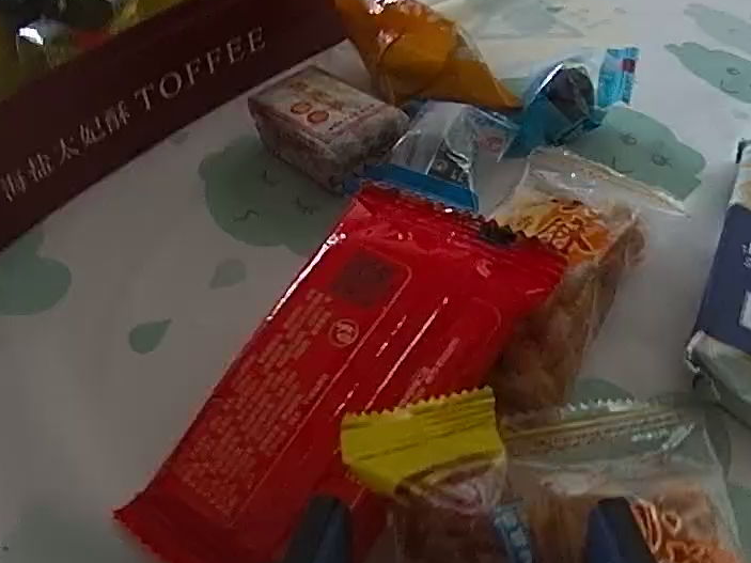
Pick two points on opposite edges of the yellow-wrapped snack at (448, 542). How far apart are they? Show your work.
Actual size ~ 2.5 cm
Opposite edges: (399, 560), (525, 517)
Size in pixels = sqrt((525 - 399)**2 + (560 - 517)**2) = 133 px
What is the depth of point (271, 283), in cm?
19.1
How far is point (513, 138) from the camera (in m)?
0.228
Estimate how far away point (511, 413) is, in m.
0.150
